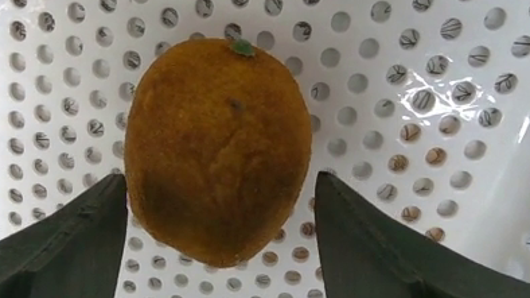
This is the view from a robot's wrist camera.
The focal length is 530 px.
Please work out how wide the orange-brown fruit at [219, 122] is. Round it.
5 cm
I want to know how far the orange-brown fruit at [219, 122] is from the camera. Round it.
13 cm
